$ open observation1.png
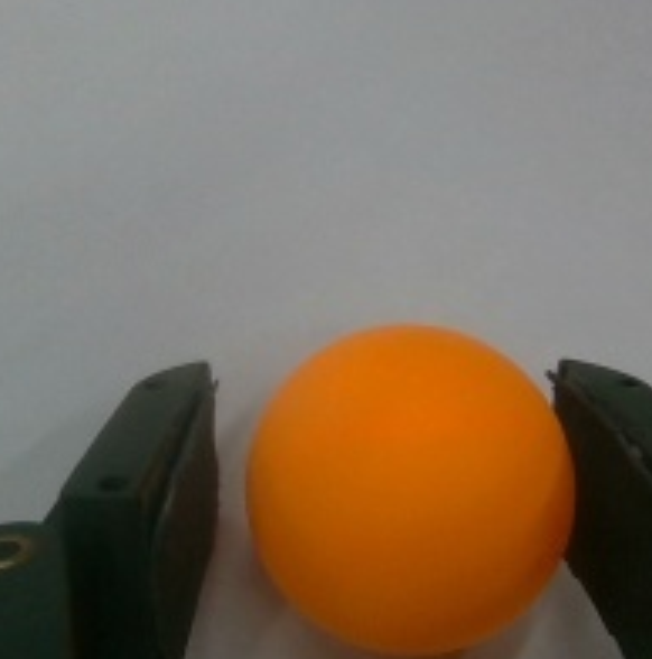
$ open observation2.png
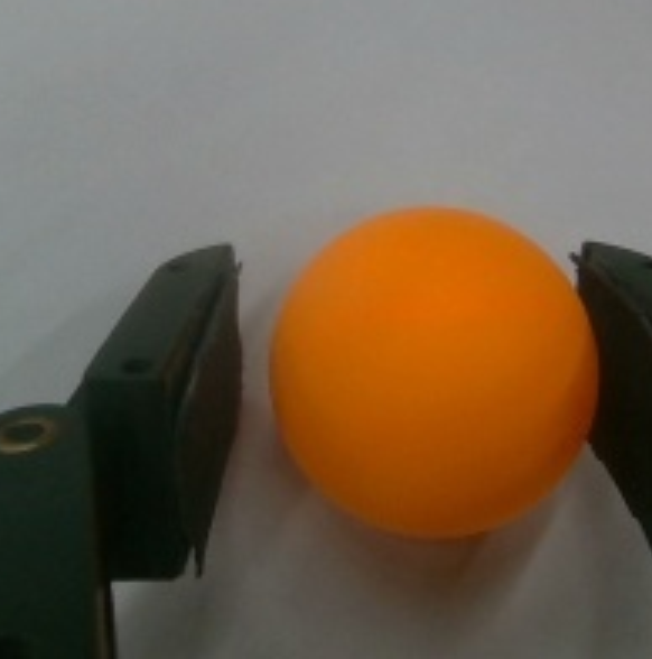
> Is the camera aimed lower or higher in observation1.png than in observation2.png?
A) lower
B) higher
B
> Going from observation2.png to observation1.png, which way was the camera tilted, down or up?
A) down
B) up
B
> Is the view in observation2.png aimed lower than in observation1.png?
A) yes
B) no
A
